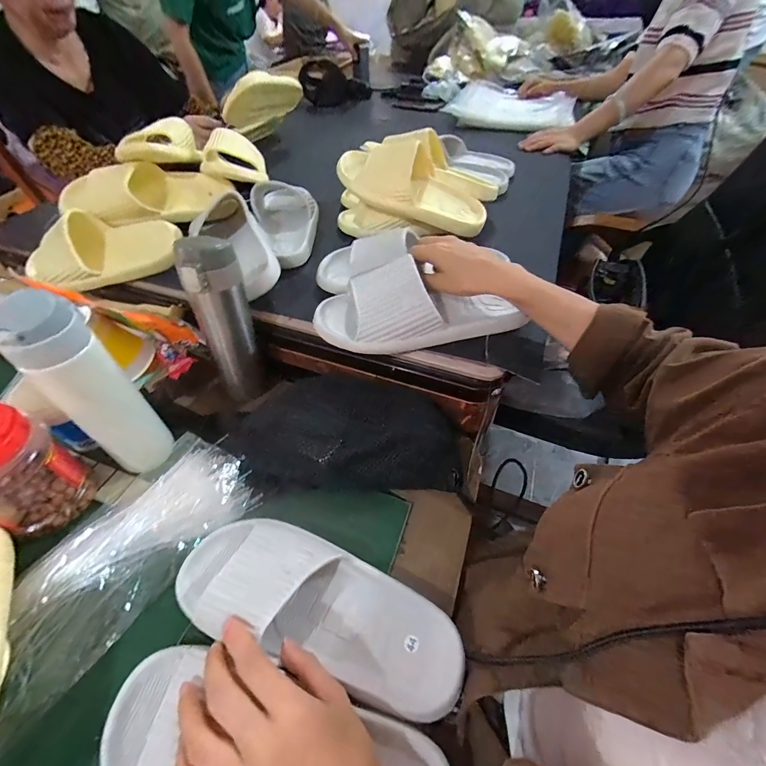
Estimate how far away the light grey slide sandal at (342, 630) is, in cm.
32.4
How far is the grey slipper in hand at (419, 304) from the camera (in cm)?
44.1
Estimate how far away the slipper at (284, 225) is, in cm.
59.7
